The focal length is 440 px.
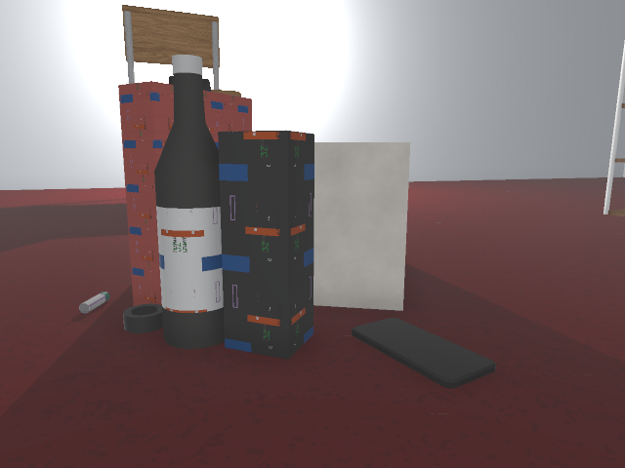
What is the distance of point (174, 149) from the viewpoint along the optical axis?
0.440m

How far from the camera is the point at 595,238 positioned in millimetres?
1114

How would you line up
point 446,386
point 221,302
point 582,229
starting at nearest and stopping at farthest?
point 446,386 → point 221,302 → point 582,229

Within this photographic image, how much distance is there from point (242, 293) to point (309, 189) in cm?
12.8

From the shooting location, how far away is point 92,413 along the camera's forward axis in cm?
34.9

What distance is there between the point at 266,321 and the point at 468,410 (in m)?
0.202

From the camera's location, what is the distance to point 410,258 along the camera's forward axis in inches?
34.67

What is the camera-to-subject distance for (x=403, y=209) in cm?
56.2

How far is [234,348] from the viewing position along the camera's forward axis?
0.464 meters

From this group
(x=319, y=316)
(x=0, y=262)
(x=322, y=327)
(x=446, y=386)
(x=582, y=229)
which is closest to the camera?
(x=446, y=386)

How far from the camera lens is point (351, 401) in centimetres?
36.9

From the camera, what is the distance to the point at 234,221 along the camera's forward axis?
1.440 ft

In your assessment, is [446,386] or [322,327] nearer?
[446,386]

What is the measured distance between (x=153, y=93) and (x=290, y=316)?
0.299m

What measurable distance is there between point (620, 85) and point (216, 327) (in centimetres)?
166.2

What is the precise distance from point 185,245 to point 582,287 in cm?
61.5

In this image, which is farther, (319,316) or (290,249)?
(319,316)

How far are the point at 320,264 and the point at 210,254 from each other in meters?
0.181

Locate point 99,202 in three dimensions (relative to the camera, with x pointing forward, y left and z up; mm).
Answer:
(1885, 915, 136)

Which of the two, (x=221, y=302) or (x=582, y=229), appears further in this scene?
(x=582, y=229)

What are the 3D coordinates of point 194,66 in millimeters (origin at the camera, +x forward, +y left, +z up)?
(442, 118, 168)

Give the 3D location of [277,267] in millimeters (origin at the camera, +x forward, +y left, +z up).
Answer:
(429, 34, -33)

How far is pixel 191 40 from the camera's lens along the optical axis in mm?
2050
